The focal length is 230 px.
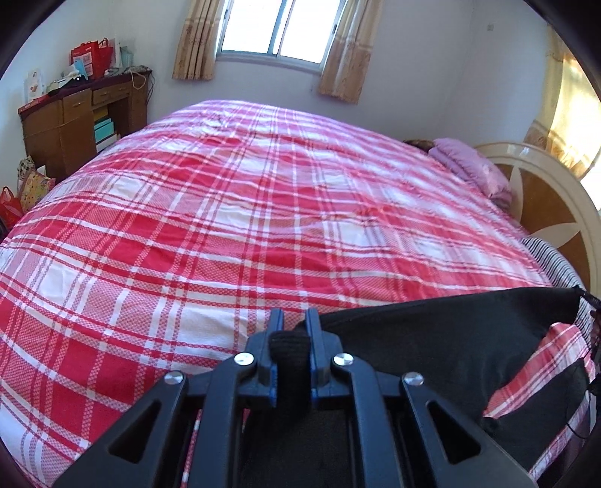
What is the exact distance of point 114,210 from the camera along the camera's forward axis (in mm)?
210

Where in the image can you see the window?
(278, 29)

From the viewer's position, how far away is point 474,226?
519mm

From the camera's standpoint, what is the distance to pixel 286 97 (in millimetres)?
1662

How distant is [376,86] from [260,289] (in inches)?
86.91

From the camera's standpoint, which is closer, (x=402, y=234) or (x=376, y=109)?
(x=402, y=234)

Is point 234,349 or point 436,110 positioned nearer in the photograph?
point 234,349

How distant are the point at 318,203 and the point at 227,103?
918 mm

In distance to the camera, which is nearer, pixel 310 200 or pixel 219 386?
pixel 219 386

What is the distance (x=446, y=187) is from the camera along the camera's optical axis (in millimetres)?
728

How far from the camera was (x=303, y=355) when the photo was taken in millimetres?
82

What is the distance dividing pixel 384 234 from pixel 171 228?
0.29m

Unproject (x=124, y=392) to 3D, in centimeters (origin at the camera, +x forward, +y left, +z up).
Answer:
(10.4, 11.6, -9.3)

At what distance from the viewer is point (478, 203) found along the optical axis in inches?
29.61

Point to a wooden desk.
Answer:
(78, 120)

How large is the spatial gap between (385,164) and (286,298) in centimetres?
63.4

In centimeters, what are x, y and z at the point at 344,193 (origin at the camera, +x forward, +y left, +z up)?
(40.0, -9.3, 11.4)

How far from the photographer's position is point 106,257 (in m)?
0.17

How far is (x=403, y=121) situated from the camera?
176.5 centimetres
